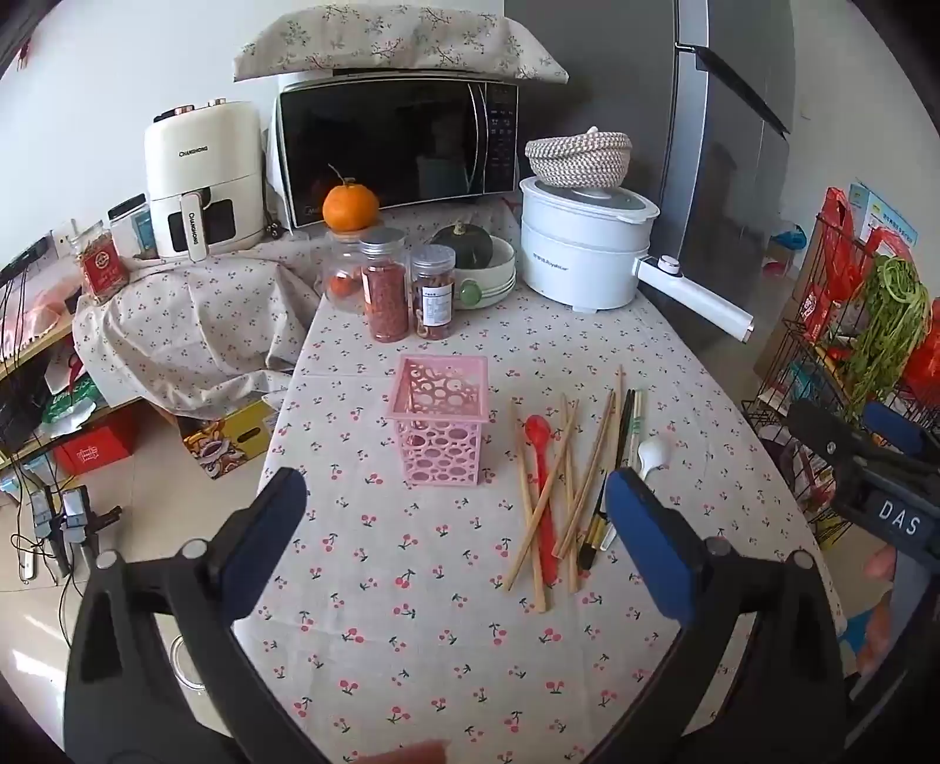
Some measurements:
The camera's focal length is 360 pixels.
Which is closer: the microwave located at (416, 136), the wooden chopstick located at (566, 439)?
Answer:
wooden chopstick
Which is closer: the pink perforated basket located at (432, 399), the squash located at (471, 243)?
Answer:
pink perforated basket
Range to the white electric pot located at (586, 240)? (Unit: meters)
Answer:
0.47
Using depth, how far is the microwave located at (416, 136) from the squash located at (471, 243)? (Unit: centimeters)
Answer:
24
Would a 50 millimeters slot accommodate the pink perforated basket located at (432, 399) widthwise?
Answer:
No.
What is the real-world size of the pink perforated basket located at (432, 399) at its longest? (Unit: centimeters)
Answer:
12
